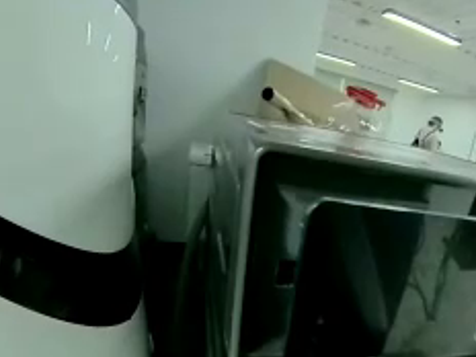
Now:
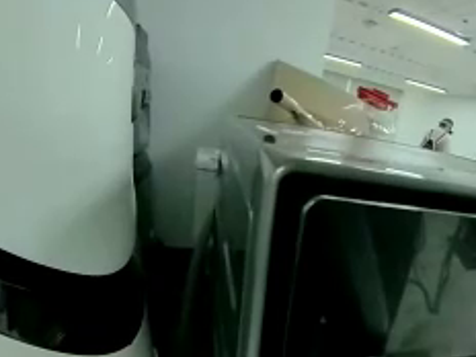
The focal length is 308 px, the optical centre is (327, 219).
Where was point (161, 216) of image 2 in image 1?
[155, 209]
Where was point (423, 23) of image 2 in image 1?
[415, 23]
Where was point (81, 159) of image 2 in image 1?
[90, 147]
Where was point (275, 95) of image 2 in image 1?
[267, 93]
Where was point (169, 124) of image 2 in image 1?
[164, 119]
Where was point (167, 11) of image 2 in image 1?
[163, 9]
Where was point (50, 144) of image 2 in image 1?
[64, 134]
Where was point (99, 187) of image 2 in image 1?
[103, 175]
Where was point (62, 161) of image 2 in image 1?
[74, 149]
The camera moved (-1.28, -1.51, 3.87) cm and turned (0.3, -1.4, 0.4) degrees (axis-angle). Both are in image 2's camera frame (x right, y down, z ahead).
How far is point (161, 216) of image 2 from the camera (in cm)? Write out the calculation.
In image 1: (155, 209)
Lens distortion: too large to triangulate
Depth ≈ 138.0 cm
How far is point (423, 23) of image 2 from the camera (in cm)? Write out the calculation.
In image 1: (415, 23)
Lens distortion: too large to triangulate
Depth ≈ 309.4 cm
